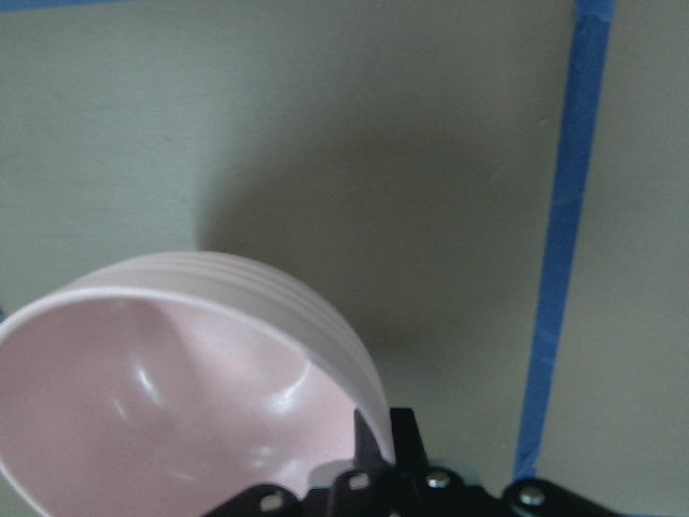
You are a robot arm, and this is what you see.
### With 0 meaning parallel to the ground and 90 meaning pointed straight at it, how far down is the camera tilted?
approx. 60 deg

